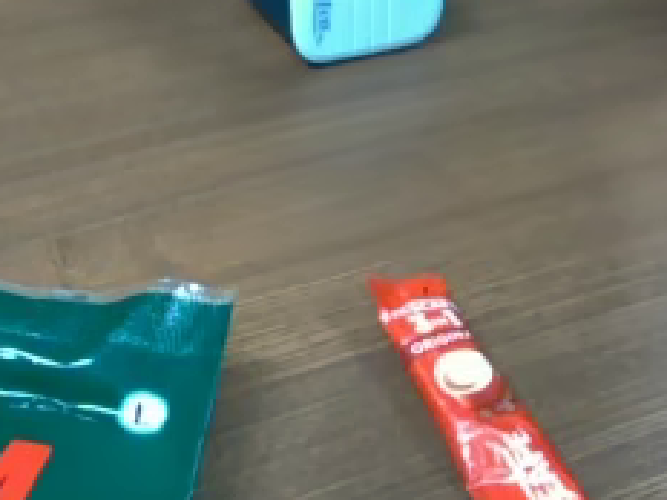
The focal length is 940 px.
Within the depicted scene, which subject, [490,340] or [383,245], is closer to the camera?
[490,340]

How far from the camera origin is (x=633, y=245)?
385mm

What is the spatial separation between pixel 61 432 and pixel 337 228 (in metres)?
0.16

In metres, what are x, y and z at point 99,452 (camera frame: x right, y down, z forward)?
(-0.067, 0.058, 0.261)

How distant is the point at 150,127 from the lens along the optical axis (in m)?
0.43

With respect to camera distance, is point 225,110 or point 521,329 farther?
point 225,110

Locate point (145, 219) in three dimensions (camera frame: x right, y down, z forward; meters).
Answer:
(-0.079, -0.013, 0.380)

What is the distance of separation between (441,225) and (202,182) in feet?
0.34

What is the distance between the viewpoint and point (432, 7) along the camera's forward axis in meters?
0.49

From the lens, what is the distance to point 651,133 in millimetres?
451

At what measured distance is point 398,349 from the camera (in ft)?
1.09

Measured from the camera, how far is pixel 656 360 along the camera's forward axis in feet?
1.11

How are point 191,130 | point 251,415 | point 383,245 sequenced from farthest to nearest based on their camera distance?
point 191,130, point 383,245, point 251,415

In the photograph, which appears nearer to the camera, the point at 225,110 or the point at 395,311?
the point at 395,311

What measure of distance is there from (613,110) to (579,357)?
0.17m

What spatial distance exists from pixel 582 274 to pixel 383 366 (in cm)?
9.4

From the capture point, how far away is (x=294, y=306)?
0.35m

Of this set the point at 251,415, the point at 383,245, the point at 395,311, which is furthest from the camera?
the point at 383,245

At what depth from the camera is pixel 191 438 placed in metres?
0.27

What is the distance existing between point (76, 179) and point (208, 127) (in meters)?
0.07

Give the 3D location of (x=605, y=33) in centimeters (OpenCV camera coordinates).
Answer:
(14.7, -12.0, 53.1)

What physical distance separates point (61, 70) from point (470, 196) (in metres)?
0.22

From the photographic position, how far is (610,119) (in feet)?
1.51
